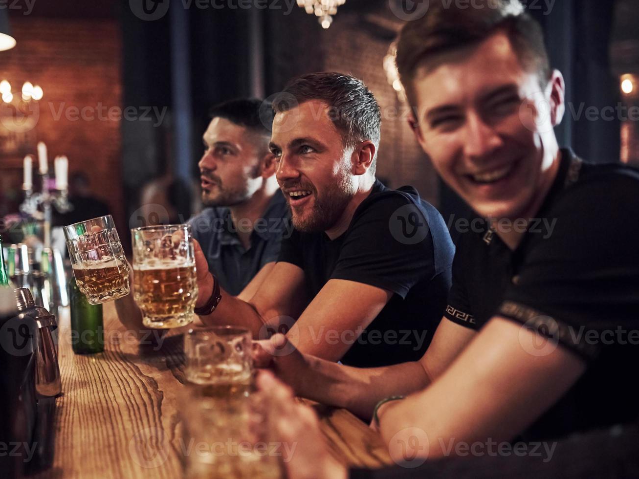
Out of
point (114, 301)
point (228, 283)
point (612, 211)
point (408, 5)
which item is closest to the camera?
point (612, 211)

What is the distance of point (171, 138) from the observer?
17.7ft

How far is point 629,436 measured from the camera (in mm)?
698

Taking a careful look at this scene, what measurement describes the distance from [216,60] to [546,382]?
16.5ft

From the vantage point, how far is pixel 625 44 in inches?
193

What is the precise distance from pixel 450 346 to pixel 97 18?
26.6ft

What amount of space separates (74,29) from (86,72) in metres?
0.56

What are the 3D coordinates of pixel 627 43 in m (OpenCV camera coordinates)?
(2.45, -1.56, 4.92)

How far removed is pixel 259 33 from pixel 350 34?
8.77ft

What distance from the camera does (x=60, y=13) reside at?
7783 millimetres

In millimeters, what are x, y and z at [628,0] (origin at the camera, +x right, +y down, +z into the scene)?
(2479, -1914, 4959)

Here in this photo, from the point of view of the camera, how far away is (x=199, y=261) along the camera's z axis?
1.48m

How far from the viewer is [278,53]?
5797 millimetres

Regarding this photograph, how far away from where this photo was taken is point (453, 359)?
1.19m

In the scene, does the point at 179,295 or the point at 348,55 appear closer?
the point at 179,295

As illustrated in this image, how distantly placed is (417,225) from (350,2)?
6131mm

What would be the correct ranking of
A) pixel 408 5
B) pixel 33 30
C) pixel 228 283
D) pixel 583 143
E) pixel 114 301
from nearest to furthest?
pixel 114 301
pixel 228 283
pixel 583 143
pixel 408 5
pixel 33 30

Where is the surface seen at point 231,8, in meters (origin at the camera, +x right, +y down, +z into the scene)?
(-0.75, -1.98, 5.26)

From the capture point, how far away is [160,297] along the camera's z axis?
1172 mm

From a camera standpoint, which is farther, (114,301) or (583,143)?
(583,143)

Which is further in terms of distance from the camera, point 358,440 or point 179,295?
point 179,295

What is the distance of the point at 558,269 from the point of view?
794mm

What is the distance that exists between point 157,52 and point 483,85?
5.00 metres
